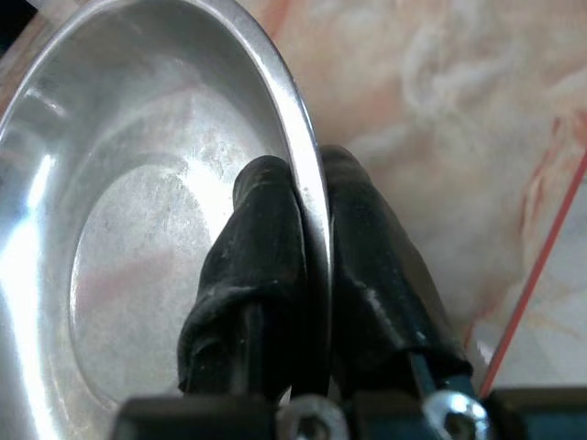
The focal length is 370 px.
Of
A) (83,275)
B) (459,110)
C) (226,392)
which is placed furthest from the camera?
(83,275)

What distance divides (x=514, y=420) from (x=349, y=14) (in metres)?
0.162

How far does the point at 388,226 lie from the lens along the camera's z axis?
0.203ft

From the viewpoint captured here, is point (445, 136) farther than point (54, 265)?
No

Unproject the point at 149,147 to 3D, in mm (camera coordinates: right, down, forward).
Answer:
(-57, -27, 149)

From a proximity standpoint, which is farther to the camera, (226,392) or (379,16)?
(379,16)

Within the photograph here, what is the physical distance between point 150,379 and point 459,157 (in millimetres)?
128

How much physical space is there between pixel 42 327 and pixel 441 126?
0.181 m

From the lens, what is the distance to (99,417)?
0.136 metres

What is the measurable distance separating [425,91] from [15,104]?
0.544 ft

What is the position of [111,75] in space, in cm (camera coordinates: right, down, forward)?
(-7.3, -5.6, 14.9)

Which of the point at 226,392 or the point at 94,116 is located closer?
the point at 226,392

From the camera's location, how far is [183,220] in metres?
0.128

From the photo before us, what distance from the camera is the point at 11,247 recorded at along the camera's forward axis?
0.167 m

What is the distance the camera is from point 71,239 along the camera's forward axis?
16.6 centimetres

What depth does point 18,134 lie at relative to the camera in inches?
6.34

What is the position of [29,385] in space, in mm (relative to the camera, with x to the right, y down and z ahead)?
(-109, 70, 153)

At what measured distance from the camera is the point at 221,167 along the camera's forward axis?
123mm

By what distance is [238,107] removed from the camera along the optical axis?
4.59 inches

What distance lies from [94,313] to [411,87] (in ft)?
0.497

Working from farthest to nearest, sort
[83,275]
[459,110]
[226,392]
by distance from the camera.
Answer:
[83,275] → [459,110] → [226,392]

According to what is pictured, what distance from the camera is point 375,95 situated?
14.5cm

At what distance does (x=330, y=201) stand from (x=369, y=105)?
90mm
